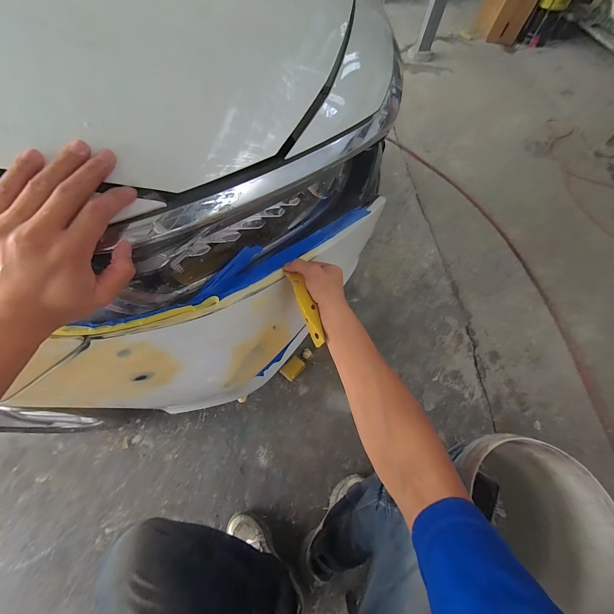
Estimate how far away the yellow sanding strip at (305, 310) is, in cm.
39.7
